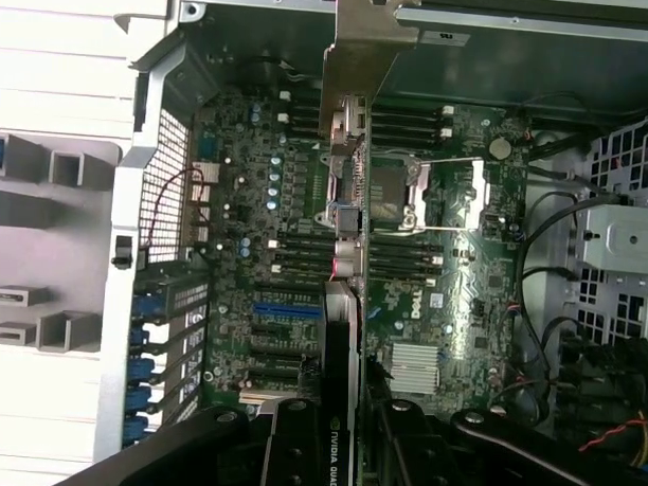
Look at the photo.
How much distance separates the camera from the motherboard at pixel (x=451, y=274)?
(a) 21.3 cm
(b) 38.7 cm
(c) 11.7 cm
(b) 38.7 cm
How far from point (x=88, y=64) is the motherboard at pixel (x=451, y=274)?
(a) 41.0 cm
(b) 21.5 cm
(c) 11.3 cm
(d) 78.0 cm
(a) 41.0 cm
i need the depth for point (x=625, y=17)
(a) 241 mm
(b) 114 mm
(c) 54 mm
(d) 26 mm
(a) 241 mm
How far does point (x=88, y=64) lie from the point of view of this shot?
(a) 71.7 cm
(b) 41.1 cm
(b) 41.1 cm
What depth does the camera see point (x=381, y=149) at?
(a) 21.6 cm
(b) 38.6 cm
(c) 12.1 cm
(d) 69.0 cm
(b) 38.6 cm
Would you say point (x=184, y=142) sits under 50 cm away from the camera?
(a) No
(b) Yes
(b) Yes
